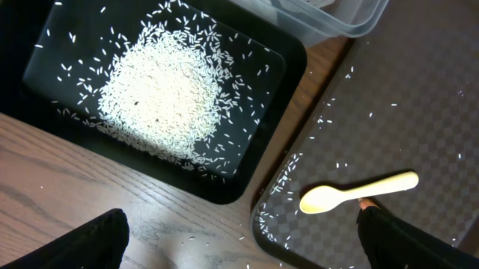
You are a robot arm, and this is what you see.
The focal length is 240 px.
From the hand's current position, the yellow spoon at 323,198 is to the right.
From the hand's current position, the black tray at 25,104 is to the left.
Along the gripper's pointing direction, the yellow spoon lies ahead of the fingertips by 164 mm.
